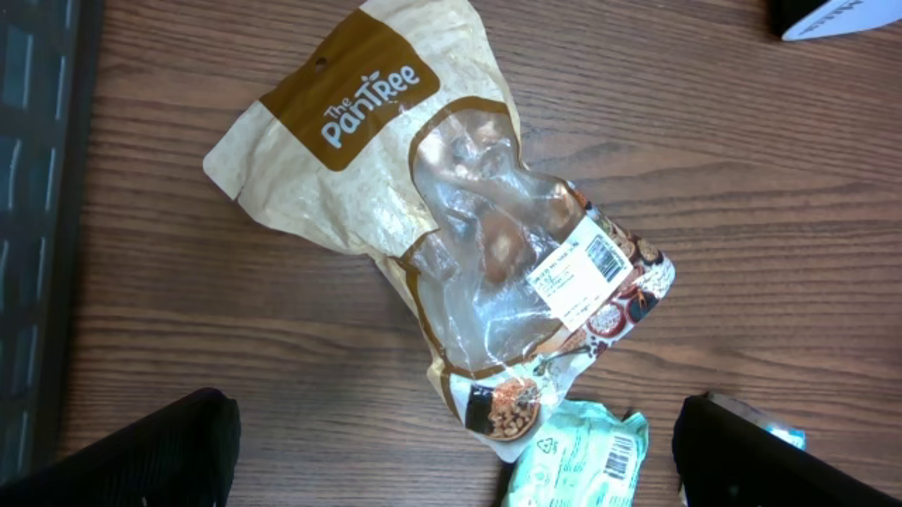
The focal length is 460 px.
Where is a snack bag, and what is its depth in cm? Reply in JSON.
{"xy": [364, 161], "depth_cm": 19.9}
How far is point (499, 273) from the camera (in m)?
0.231
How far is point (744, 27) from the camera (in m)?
0.279
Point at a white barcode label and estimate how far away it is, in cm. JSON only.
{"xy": [578, 276], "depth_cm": 23.3}
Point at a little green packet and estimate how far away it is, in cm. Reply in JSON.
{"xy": [584, 455], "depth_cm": 25.8}
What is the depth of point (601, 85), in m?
0.266
